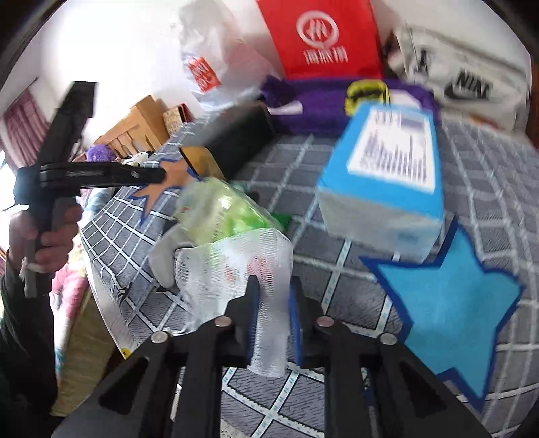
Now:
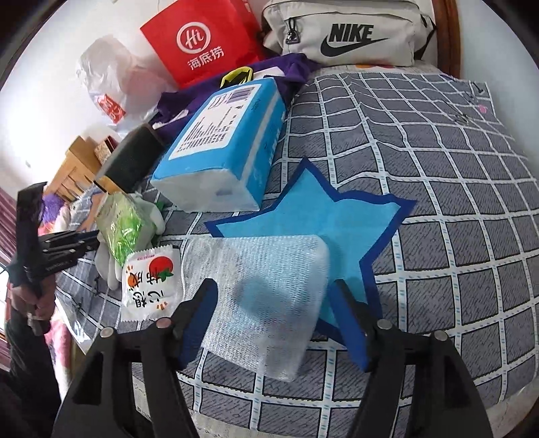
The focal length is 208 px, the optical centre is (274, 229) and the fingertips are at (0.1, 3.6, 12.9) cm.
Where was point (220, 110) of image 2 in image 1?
[397, 133]
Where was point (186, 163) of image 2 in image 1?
[379, 189]
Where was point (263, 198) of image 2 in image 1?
[430, 251]
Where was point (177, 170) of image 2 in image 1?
[363, 192]
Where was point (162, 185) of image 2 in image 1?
[332, 201]
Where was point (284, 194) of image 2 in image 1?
[445, 252]
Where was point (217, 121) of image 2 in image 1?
[404, 147]
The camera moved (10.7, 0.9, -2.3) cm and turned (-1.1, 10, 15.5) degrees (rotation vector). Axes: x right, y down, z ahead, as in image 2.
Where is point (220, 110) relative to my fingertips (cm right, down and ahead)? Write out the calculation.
In image 1: (397, 133)
Lens distortion: too large to triangulate
Estimated depth: about 17.7 cm
Right of the camera: about -5.3 cm
Down from the camera: about -11.9 cm
From the fingertips = (right, down, depth) - fingertips = (-5.3, -11.9, 17.7) - (0.1, 3.6, 12.9) = (-5.4, -15.5, 4.8) cm
Would closing now pinch that exact spot? no
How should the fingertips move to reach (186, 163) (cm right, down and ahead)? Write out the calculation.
In image 1: (379, 189)
Lens distortion: too large to triangulate
Estimated depth: about 14.6 cm
Right of the camera: about -6.8 cm
Down from the camera: about -5.1 cm
From the fingertips = (right, down, depth) - fingertips = (-6.8, -5.1, 14.6) - (0.1, 3.6, 12.9) = (-6.9, -8.7, 1.7) cm
Would closing now pinch that exact spot? no
